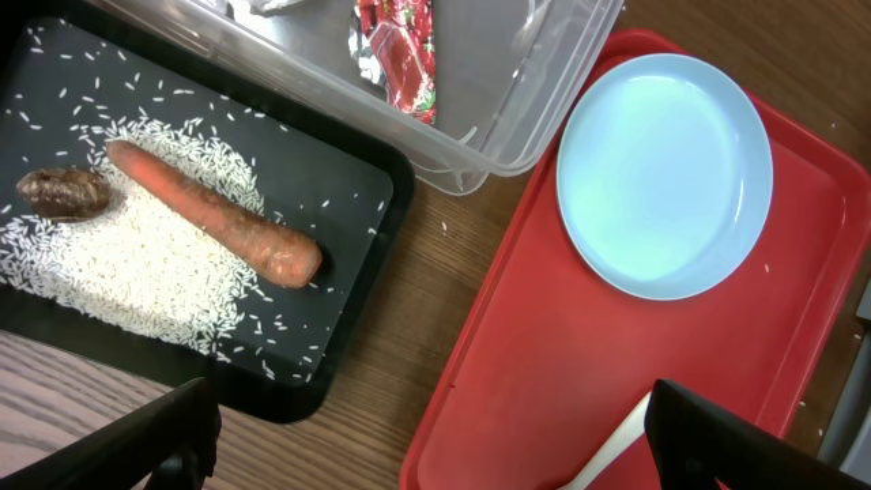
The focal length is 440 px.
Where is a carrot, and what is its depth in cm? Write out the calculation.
Pixel: (282, 253)
Endpoints: (118, 168), (313, 271)
Apparent size = √((313 - 118)² + (271 - 168)²) = 221 px
Actual size ≈ 13.4 cm
Depth = focal length × actual size / apparent size = 440 × 13.4 / 221 = 26.7 cm
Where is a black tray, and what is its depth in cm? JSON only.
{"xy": [282, 400], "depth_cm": 29.4}
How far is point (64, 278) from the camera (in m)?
0.28
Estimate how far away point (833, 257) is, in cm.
38.2
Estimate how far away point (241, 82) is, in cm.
27.1
